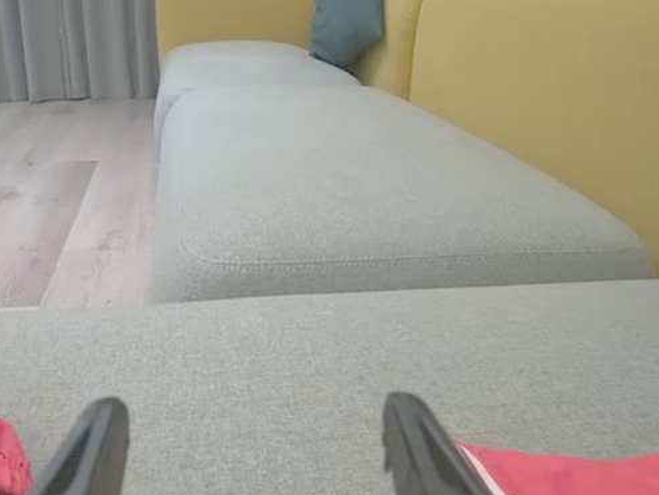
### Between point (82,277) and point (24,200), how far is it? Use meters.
My estimate is 0.66 m.

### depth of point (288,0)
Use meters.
Roughly 2.79 m from the viewpoint.

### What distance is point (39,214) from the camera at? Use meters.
It's about 1.83 m away.

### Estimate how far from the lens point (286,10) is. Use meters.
Point (286,10) sits about 2.81 m away.

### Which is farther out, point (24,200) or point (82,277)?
Point (24,200).

